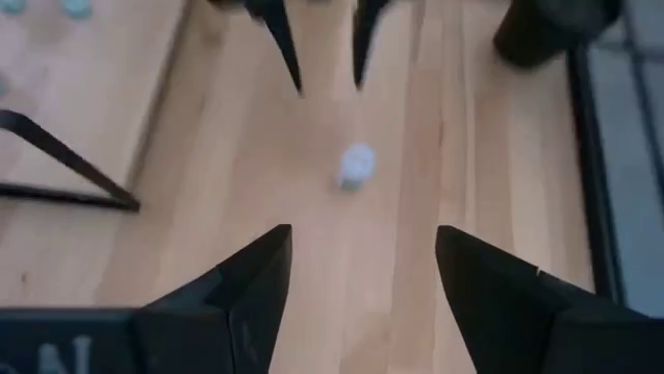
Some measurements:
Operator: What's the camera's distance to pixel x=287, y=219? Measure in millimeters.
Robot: Approximately 356 mm.
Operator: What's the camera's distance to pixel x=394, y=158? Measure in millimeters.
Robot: Approximately 398 mm.
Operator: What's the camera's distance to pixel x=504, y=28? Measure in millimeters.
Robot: Approximately 451 mm.
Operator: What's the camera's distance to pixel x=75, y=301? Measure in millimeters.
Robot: Approximately 301 mm.
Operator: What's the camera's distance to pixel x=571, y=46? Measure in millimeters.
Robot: Approximately 407 mm.
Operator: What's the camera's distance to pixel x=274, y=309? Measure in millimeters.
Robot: Approximately 87 mm.
